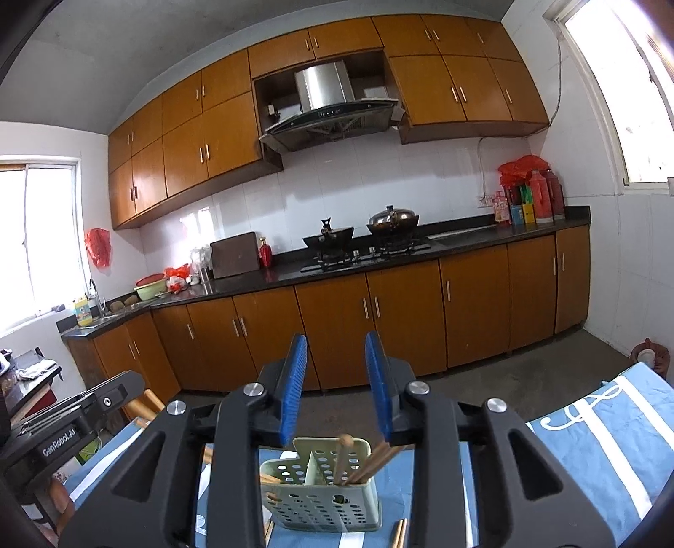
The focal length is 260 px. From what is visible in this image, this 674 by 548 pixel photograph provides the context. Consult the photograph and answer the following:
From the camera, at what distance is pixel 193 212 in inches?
77.66

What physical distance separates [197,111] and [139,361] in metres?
1.806

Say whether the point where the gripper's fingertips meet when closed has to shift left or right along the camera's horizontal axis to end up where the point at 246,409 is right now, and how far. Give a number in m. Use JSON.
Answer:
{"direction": "left", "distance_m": 0.029}

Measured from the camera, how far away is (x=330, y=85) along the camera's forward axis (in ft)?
4.473

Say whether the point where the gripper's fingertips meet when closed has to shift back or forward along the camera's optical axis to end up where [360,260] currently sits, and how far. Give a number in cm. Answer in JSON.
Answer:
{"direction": "forward", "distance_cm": 125.2}

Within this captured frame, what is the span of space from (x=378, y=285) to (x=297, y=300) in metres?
0.434

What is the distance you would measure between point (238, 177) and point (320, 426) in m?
1.694

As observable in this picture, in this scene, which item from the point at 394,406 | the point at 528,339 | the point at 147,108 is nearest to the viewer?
the point at 394,406

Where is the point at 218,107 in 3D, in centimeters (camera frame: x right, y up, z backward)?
(-81.8, 115.4, -140.0)

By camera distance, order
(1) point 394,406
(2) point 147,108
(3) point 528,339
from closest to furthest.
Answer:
(1) point 394,406 < (3) point 528,339 < (2) point 147,108

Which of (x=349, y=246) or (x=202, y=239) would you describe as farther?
(x=202, y=239)

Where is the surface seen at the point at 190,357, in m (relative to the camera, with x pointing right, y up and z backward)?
(-1.037, -0.593, -1.564)

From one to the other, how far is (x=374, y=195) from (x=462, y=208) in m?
0.661

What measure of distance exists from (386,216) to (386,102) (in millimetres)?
682

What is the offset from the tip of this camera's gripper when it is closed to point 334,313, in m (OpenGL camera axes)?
(-0.012, -0.173, -1.238)

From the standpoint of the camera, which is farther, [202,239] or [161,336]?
[202,239]

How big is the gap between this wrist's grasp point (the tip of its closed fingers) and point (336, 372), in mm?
1422

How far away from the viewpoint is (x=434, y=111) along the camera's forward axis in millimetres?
1278

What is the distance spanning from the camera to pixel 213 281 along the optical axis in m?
1.878

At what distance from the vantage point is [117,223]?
5.510ft

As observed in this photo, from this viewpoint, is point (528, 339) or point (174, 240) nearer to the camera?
point (528, 339)

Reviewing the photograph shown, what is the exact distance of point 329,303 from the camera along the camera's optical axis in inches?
53.60

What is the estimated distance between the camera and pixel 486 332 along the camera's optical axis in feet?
4.258

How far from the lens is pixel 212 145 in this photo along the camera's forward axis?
4.791ft

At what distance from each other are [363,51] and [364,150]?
753mm

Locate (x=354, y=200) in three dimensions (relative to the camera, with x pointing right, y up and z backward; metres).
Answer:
(0.129, 0.518, -1.802)

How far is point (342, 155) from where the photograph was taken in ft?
5.753
